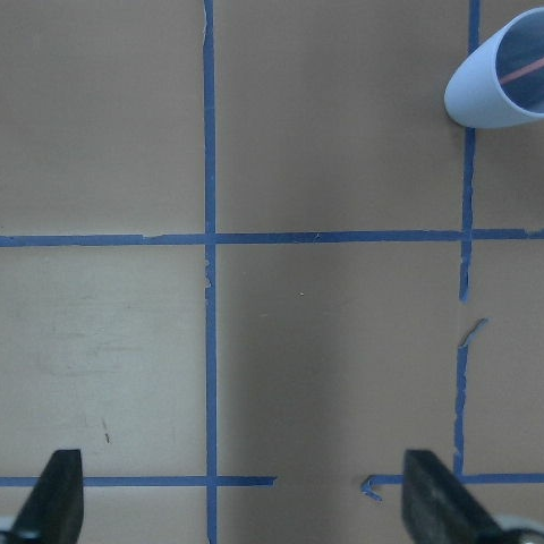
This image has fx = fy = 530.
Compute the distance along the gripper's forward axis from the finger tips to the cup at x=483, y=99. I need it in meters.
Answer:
Around 0.273 m forward.
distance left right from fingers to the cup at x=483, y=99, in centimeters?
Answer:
Looks like 20.9 cm right.
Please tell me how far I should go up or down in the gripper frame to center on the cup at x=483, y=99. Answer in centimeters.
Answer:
Move the gripper 16.5 cm up.
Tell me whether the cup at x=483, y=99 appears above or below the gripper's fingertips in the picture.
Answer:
The cup at x=483, y=99 appears above the gripper's fingertips in the picture.
